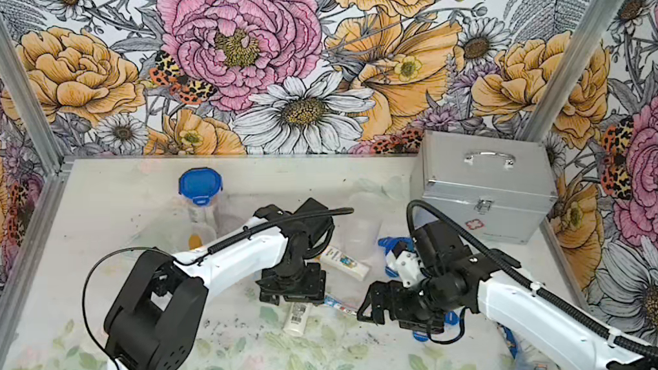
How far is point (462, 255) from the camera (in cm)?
70.4
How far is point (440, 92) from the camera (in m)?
1.130
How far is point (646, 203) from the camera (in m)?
0.869
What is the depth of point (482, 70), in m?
1.088
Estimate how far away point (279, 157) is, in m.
1.275
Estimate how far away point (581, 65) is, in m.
1.040
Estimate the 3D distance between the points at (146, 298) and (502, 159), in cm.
76.9
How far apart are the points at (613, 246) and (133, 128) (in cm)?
107.2
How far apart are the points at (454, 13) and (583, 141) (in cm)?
39.1
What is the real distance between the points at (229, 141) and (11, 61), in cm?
51.0
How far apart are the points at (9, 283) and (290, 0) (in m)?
0.839
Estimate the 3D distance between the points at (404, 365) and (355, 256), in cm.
23.9
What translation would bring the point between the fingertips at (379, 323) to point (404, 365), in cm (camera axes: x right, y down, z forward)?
5.6, 8.7, 4.2
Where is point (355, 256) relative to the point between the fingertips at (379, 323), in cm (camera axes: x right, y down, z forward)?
-1.1, -10.0, 17.4
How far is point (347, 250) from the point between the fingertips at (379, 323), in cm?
21.2
